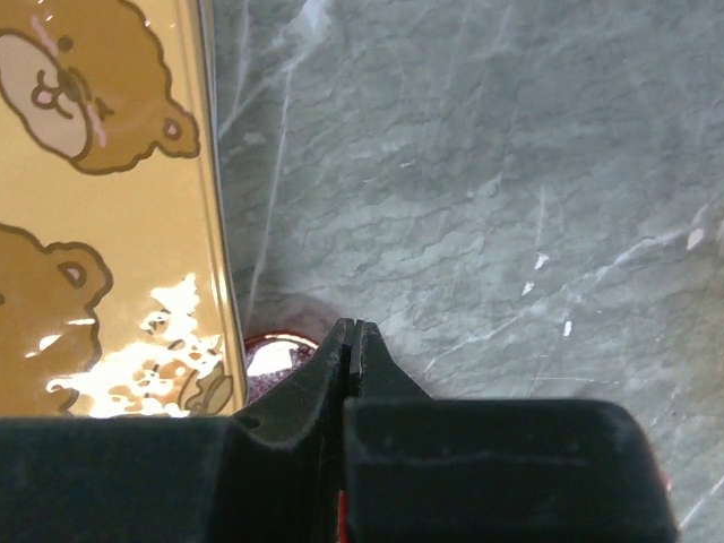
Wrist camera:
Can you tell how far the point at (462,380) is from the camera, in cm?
I'd say 24.9 cm.
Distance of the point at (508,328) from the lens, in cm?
About 24.2 cm from the camera.
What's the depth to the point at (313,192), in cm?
Around 21.9 cm.
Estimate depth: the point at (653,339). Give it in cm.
Roughly 24.9 cm.
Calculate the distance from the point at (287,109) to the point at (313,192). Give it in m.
About 0.037 m, straight-line.
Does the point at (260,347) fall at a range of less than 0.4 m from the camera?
Yes.
